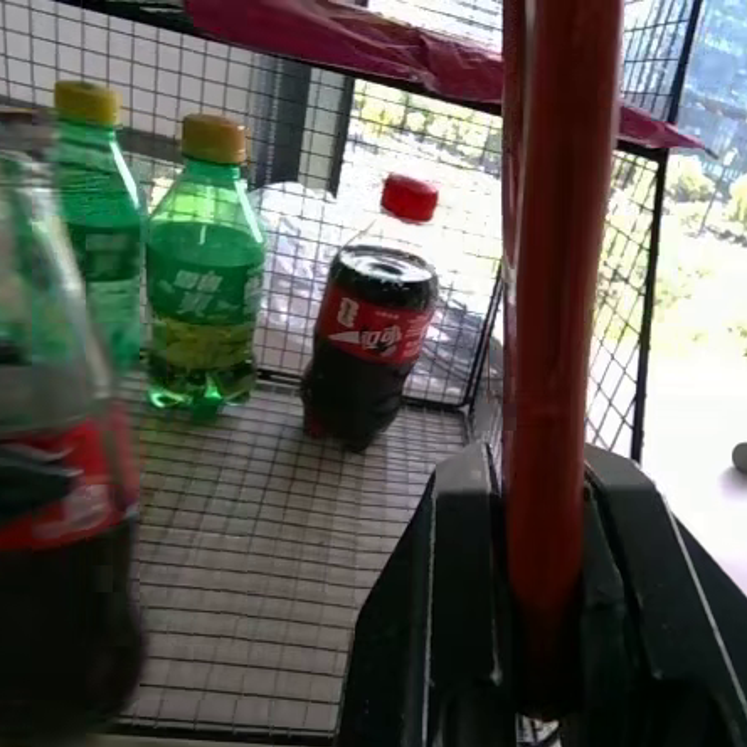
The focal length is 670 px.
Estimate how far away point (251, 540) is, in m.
0.308
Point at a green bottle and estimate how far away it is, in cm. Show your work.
Location: (101, 202)
Edge pixels: (72, 81), (137, 355)
Size in pixels = √((137 − 72)² + (355 − 81)²) = 282 px
True size ≈ 13.7 cm
Distance = focal length × true size / size in pixels = 670 × 13.7 / 282 = 32.5 cm
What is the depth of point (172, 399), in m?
0.364
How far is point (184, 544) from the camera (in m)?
0.295
